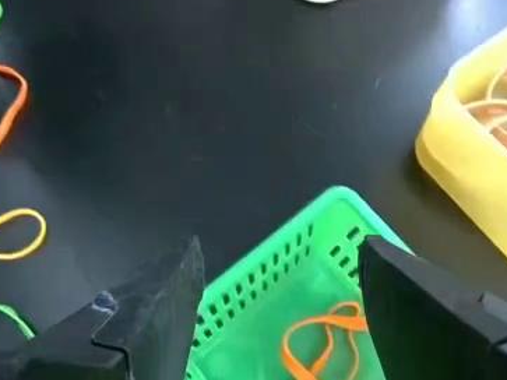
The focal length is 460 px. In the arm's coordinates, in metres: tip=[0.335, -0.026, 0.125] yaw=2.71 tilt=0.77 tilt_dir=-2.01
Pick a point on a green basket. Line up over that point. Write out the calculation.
Green basket: pixel (295, 275)
Going straight down, the gripper lands at: (265, 320)
Gap right in the image ≈ 0.016 m
Gap up in the image ≈ 0.023 m
Image right, in the arm's axes = (cos(yaw), sin(yaw)) = (cos(2.71), sin(2.71)) = (-0.908, 0.418)
Image up, in the arm's axes = (-sin(yaw), cos(yaw)) = (-0.418, -0.908)
Move = gap right × image right + gap up × image up = 0.016 × (-0.908, 0.418) + 0.023 × (-0.418, -0.908) = (-0.024, -0.014) m
Goal = tip + move = (0.335, -0.026) + (-0.024, -0.014) = (0.311, -0.040) m
Length of the move = √((-0.024)² + (-0.014)²) = 0.028 m
Lined up to begin with (within 0.02 m)? 0.028 ≥ 0.02, so no
